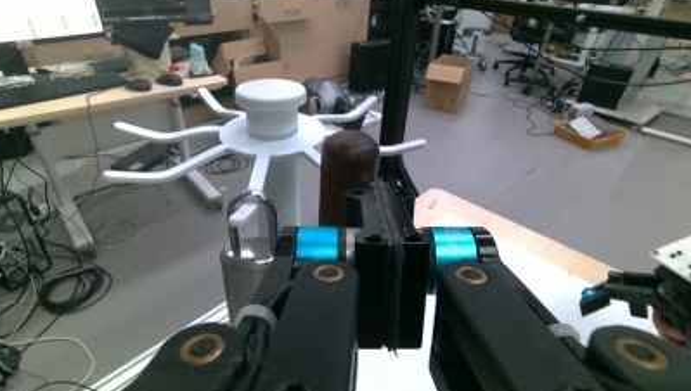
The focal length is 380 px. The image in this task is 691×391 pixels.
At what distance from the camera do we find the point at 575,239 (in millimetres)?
1831

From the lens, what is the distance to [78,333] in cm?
124.3

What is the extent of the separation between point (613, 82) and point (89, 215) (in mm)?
3816

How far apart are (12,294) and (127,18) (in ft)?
3.70

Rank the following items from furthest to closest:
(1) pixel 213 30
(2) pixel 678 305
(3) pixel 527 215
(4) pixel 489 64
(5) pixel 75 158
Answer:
(4) pixel 489 64 > (1) pixel 213 30 > (5) pixel 75 158 > (3) pixel 527 215 > (2) pixel 678 305

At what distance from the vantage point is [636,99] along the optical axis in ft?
11.28

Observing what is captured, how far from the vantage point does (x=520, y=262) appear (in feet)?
2.30

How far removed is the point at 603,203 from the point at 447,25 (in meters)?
2.49

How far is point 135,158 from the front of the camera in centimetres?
213.7

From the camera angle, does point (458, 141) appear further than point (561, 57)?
No

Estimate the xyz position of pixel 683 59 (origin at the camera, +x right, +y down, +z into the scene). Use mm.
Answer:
(3499, -1409, 3923)

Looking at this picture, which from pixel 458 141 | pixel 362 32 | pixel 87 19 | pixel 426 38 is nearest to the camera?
pixel 87 19

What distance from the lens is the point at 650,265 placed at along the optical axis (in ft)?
5.57

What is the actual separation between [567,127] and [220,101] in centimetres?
255.2

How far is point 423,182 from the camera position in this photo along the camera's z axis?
2217mm

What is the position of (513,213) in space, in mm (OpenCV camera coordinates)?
(886, 96, 1993)

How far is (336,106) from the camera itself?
8.709ft

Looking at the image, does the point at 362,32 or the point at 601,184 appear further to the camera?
the point at 362,32

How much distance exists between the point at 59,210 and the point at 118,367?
837mm

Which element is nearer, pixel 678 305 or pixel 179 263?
pixel 678 305

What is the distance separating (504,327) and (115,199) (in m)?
2.16

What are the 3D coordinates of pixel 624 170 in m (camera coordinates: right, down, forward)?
(1.800, -0.162, 2.435)

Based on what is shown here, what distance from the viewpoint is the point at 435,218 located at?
82.0 cm
